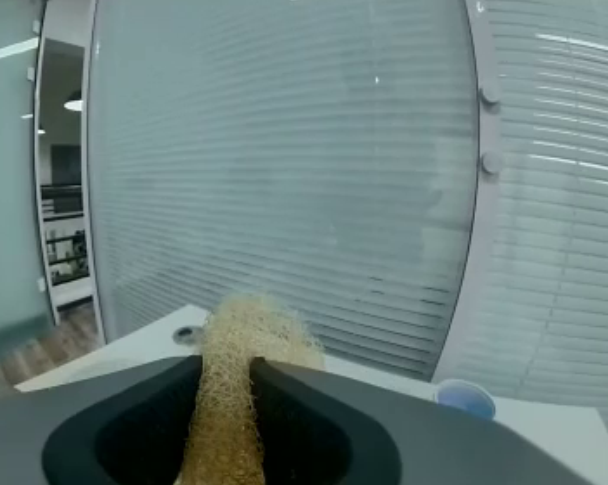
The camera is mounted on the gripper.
Input: the spot at (206,291) vs the scrubber at (232,409), which is further away
a: the spot at (206,291) b: the scrubber at (232,409)
Output: a
Input: From this vantage point, how far off is the spot at (238,276)?
a: 53.4 cm b: 288.5 cm c: 164.4 cm d: 93.7 cm
Output: a
Input: What's the z-distance of the spot at (329,101) from the camera?
a: 137.4 cm b: 74.5 cm c: 40.4 cm d: 21.9 cm
Output: c
Input: As seen in the photo, which lies farther from the camera: the spot at (37,54) or the spot at (399,70)?
a: the spot at (37,54) b: the spot at (399,70)
Output: a
Input: Could you estimate how far the spot at (264,18) is from the camera?
a: 39.7 cm b: 18.2 cm
Output: a
